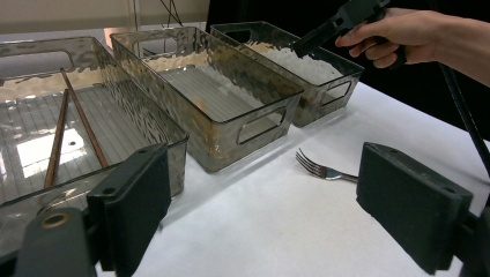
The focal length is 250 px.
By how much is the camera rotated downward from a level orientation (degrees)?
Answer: about 39 degrees
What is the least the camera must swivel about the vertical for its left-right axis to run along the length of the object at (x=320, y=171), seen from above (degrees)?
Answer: about 31 degrees
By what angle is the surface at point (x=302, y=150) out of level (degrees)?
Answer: about 0 degrees
